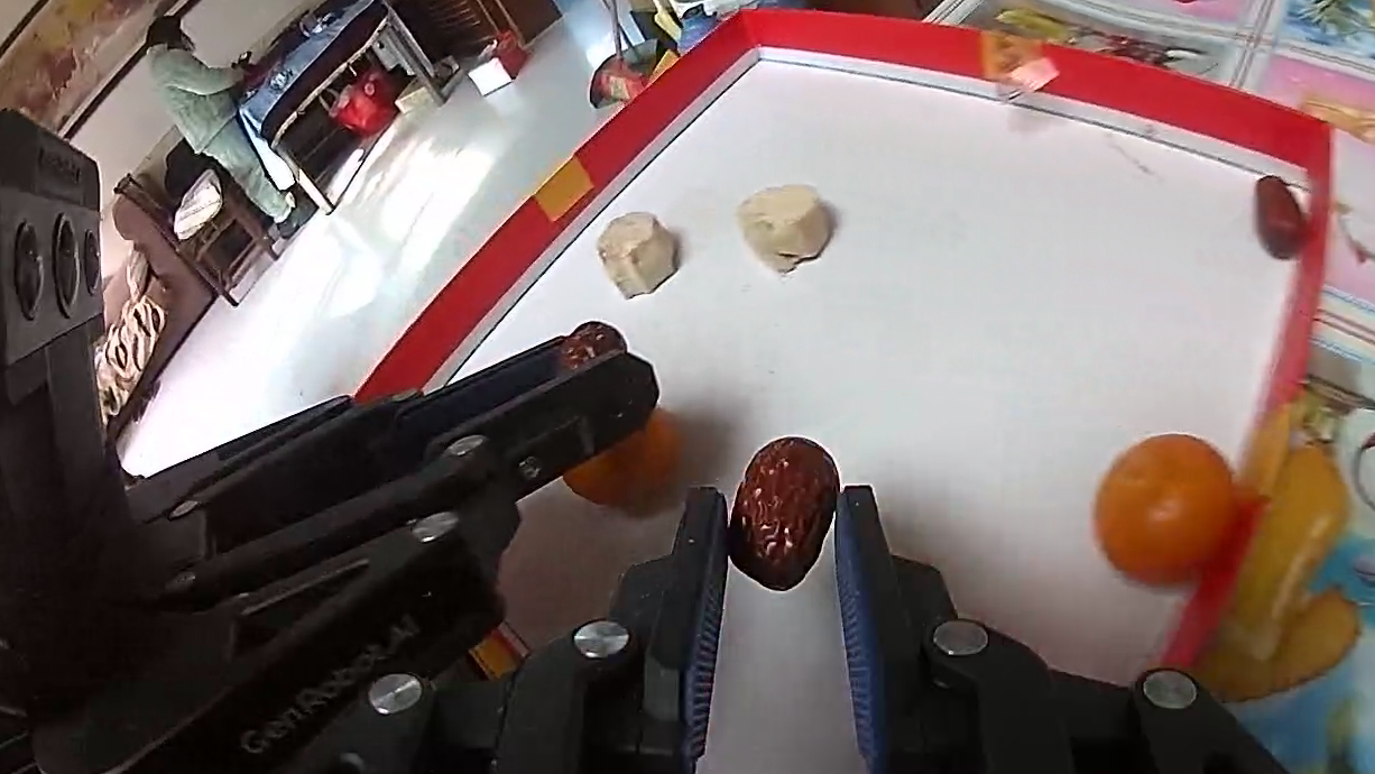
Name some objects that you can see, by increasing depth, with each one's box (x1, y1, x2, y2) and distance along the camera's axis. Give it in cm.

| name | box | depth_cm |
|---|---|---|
| brown nut | [729, 437, 839, 591] | 11.8 |
| orange fruit | [1095, 434, 1237, 586] | 12.0 |
| brown nut | [1255, 175, 1308, 259] | 16.6 |
| beige ginger piece | [738, 185, 832, 273] | 21.7 |
| beige ginger piece | [597, 212, 677, 300] | 23.4 |
| wooden chair | [117, 142, 277, 306] | 289.1 |

